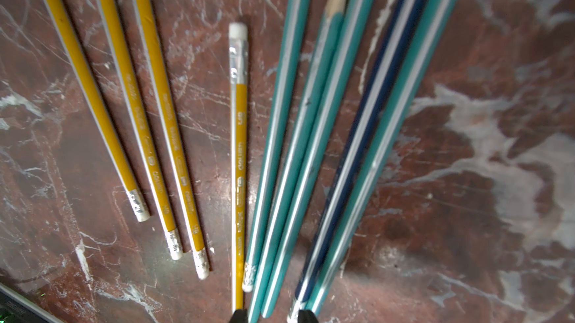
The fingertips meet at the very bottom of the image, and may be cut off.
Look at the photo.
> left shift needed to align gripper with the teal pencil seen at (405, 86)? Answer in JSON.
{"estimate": false}
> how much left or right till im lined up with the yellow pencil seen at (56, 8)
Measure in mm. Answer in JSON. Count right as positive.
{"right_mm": -107}
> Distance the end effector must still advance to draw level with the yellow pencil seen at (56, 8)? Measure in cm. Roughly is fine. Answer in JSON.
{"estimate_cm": 7}
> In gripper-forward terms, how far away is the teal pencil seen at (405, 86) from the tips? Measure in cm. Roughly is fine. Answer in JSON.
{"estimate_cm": 2}
